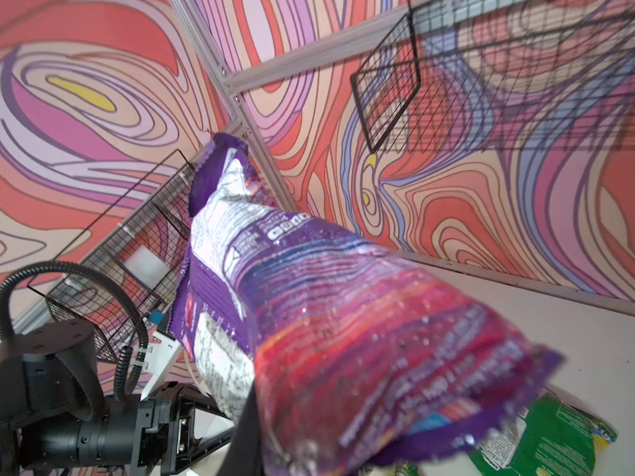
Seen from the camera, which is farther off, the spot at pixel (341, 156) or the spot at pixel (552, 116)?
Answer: the spot at pixel (341, 156)
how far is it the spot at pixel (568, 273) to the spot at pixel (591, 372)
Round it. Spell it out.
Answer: six inches
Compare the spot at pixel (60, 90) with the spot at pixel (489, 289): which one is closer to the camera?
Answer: the spot at pixel (60, 90)
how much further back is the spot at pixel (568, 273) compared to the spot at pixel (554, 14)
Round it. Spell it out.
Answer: eight inches
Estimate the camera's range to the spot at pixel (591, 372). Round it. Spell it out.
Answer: eighteen inches
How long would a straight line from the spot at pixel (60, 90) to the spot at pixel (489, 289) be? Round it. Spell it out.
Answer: thirty-three inches
